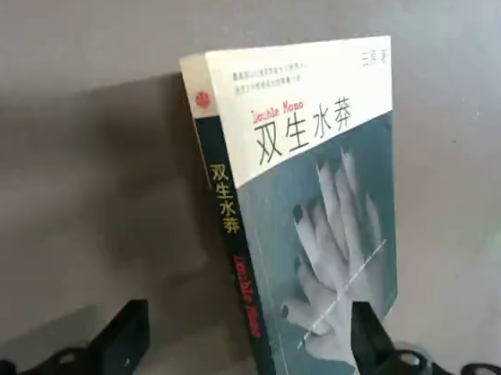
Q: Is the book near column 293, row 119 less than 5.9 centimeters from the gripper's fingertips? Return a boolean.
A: False
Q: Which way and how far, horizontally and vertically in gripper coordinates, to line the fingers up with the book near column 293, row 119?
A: Right by 1.9 centimeters, then up by 8.4 centimeters
